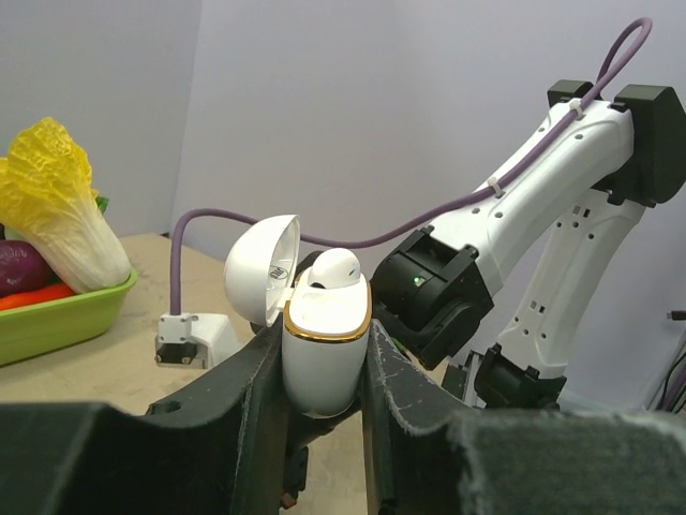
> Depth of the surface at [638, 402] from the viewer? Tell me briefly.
Roughly 694 mm from the viewpoint.
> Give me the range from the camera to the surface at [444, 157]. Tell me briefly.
The surface at [444, 157] sits about 736 mm away.
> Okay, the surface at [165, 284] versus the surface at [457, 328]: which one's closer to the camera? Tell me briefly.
It looks like the surface at [457, 328] is nearer.
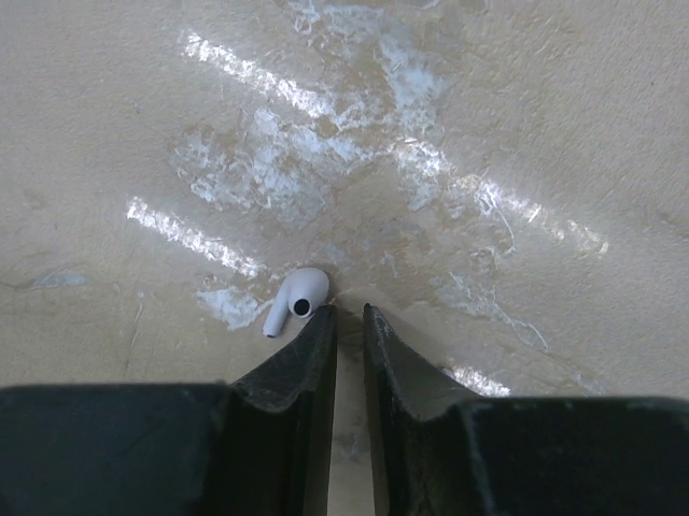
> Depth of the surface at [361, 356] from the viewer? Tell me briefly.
Roughly 155 mm from the viewpoint.
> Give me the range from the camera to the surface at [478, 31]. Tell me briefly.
The surface at [478, 31] sits about 136 mm away.
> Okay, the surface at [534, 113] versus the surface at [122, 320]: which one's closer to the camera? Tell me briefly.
It looks like the surface at [534, 113] is nearer.
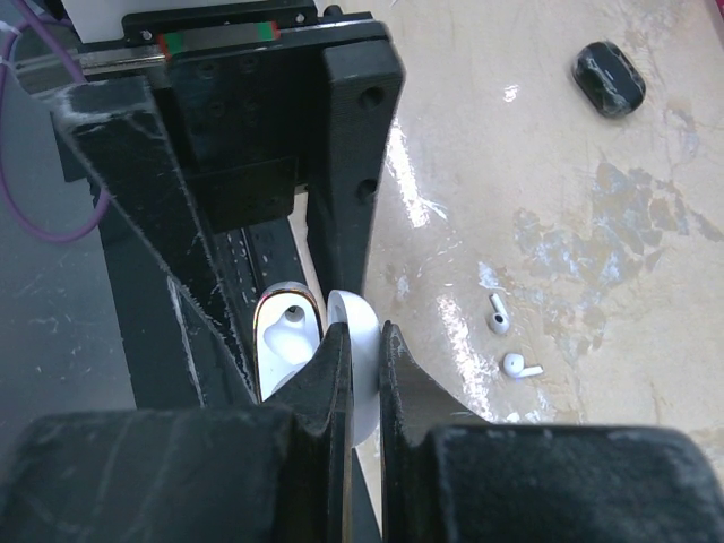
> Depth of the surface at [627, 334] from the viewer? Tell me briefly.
Roughly 351 mm from the viewpoint.
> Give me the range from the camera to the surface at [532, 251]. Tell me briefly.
The surface at [532, 251] sits about 361 mm away.
